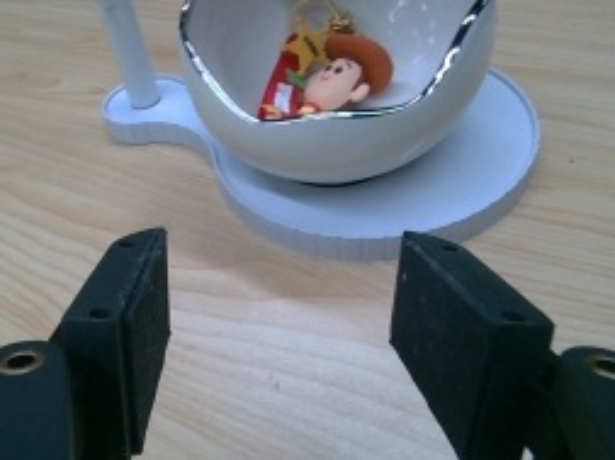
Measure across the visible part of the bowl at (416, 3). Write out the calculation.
Actual size ≈ 12.1 cm
Opposite edges: (183, 73), (484, 73)
Apparent size = 484 - 183 = 301 px
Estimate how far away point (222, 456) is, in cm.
19.3
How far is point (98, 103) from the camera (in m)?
0.375
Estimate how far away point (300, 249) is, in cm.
25.0
